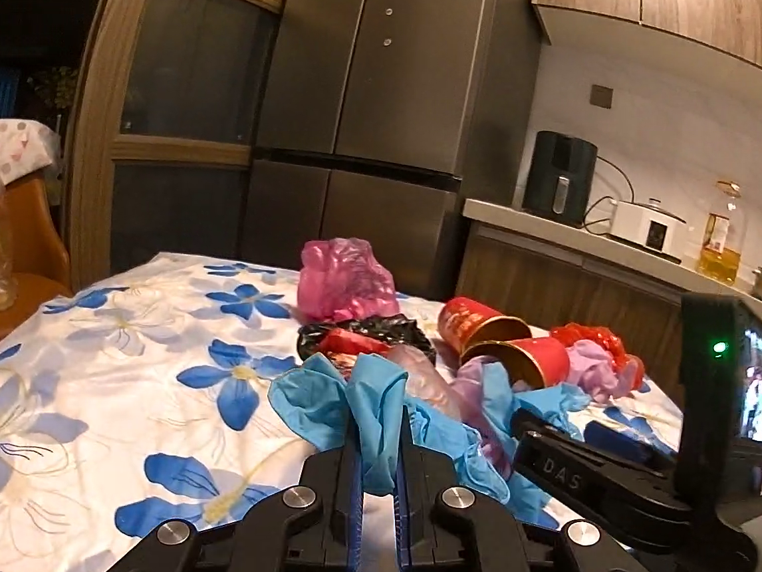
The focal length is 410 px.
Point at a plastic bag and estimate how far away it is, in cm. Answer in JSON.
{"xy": [344, 283], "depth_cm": 39.9}
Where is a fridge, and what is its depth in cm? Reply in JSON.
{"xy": [395, 105], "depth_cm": 95.0}
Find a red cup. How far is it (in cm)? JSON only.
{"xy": [466, 321], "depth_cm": 37.9}
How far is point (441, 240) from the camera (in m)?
1.00
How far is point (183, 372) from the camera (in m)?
0.27
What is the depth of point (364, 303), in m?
0.42
